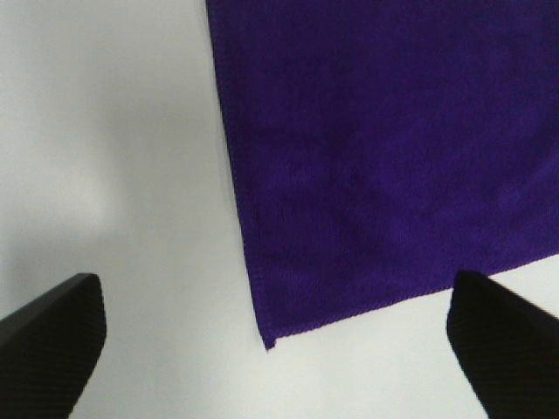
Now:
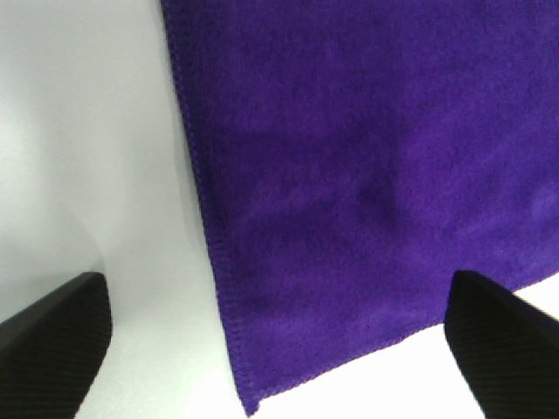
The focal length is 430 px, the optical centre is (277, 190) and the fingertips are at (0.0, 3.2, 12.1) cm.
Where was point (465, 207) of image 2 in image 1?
[438, 195]
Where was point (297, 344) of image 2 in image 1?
[305, 295]
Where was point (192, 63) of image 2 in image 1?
[230, 78]
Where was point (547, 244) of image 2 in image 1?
[517, 234]
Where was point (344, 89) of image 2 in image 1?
[336, 99]
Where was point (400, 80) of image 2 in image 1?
[378, 94]
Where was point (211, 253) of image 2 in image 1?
[240, 214]
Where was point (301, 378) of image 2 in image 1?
[309, 324]
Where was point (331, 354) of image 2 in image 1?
[333, 308]
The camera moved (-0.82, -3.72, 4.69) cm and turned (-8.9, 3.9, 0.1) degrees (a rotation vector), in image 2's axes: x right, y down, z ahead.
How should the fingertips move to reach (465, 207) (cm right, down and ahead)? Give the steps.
Match in image 1: (438, 195)
Lens distortion: small
Without the rotation = (438, 195) rotated by (8.9, -3.9, -0.1) degrees = (407, 128)
Disparity in y = 128 − 207 = -79 px
Pixels from centre = 128 − 190 = -62 px
Depth = (focal length × move down − pixels from centre × move ahead) ÷ disparity = (430 × (-3.72) − (-62) × 4.69) ÷ (-79) = (-1599.6 − (-290.78)) ÷ (-79) = -1308.82 ÷ (-79) = 16.6 cm
Right of the camera = (x − centre x) × depth ÷ focal length = (465 − 277) × 16.6 ÷ 430 = 7.3 cm
Down from the camera = (y − centre y) × depth ÷ focal length = (207 − 190) × 16.6 ÷ 430 = 0.7 cm
From the fingertips = (right, down, depth) − fingertips = (7.3, 0.7, 16.6) − (0.0, 3.2, 12.1) = (7.3, -2.5, 4.5) cm
Is that point where the fingertips would close? no
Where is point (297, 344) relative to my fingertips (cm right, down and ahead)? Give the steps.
Match in image 1: (305, 295)
Lens distortion: small
Without the rotation = (305, 295) rotated by (8.9, -3.9, -0.1) degrees = (275, 226)
Disparity in y = 226 − 344 = -118 px
Pixels from centre = 226 − 190 = 36 px
Depth = (focal length × move down − pixels from centre × move ahead) ÷ disparity = (430 × (-3.72) − 36 × 4.69) ÷ (-118) = (-1599.6 − 168.84) ÷ (-118) = -1768.44 ÷ (-118) = 15.0 cm
Right of the camera = (x − centre x) × depth ÷ focal length = (297 − 277) × 15.0 ÷ 430 = 0.7 cm
Down from the camera = (y − centre y) × depth ÷ focal length = (344 − 190) × 15.0 ÷ 430 = 5.4 cm
From the fingertips = (right, down, depth) − fingertips = (0.7, 5.4, 15.0) − (0.0, 3.2, 12.1) = (0.7, 2.2, 2.9) cm
Is that point where the fingertips would close? no
